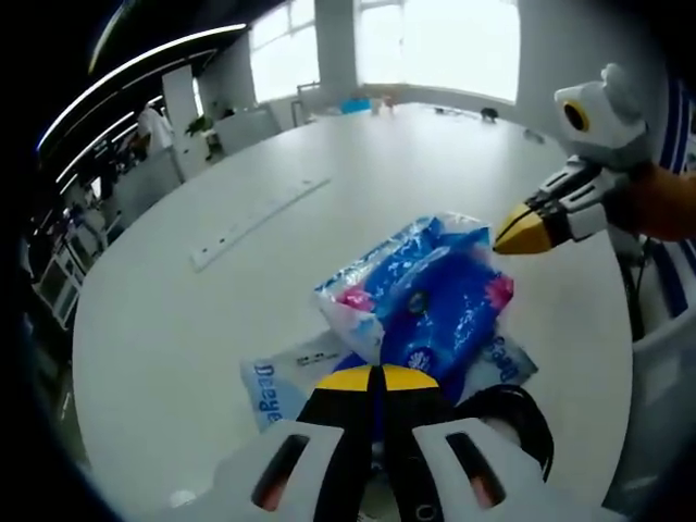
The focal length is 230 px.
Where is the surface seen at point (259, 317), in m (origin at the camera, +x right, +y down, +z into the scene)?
(-0.114, 0.049, 0.215)

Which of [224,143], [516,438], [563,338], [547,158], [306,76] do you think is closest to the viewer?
[516,438]

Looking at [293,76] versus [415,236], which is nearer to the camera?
[415,236]

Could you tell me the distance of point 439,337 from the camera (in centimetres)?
13.7

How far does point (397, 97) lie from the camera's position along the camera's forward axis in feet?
6.471

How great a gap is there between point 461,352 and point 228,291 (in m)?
0.252

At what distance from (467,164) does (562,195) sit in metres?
0.385

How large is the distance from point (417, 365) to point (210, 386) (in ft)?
0.623

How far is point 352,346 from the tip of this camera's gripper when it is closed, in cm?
1.2

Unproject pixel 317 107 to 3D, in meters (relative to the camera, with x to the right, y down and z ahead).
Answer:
(-0.422, -1.273, 1.460)

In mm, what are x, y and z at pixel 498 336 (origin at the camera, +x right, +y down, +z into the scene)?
(107, 57, 167)

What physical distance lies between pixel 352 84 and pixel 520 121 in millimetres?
1868

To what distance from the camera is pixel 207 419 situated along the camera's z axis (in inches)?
5.33

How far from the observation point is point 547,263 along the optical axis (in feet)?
0.802

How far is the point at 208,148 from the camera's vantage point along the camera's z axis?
320.5 cm

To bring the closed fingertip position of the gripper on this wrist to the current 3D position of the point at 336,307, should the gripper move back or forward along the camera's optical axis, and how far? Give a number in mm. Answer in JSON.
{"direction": "forward", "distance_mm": 18}

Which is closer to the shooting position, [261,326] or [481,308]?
[481,308]

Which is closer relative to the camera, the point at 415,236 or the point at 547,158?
the point at 415,236

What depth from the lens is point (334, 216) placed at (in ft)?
1.078

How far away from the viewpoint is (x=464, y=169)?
1.468 ft

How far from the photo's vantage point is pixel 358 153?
52.3cm

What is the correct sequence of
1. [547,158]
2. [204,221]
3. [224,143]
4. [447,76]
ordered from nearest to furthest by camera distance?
[204,221]
[547,158]
[224,143]
[447,76]

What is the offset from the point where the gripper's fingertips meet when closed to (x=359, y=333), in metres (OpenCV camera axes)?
(-0.004, -0.013, 0.006)

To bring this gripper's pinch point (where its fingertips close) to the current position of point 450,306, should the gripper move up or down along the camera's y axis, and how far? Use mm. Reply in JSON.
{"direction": "up", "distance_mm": 25}

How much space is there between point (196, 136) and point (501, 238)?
354.5 cm

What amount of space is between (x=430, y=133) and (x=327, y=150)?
0.372 m

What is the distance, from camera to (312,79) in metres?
2.278
